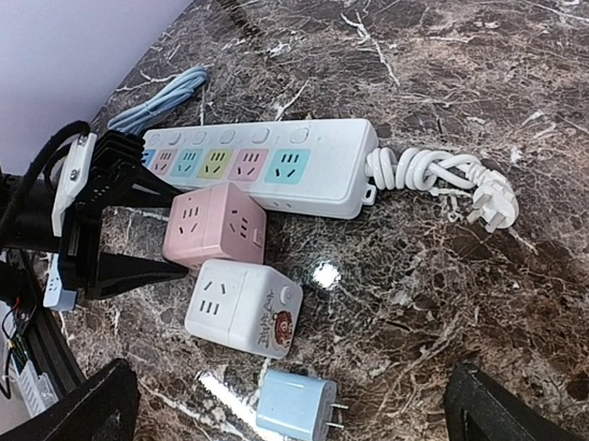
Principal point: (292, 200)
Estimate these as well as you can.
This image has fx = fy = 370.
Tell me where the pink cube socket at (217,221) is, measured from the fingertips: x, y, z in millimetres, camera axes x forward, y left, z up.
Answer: (169, 54, 37)
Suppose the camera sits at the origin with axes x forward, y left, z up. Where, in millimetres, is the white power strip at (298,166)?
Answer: (292, -5, 27)
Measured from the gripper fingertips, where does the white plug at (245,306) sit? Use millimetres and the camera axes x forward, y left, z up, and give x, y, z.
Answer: (125, 29, -13)
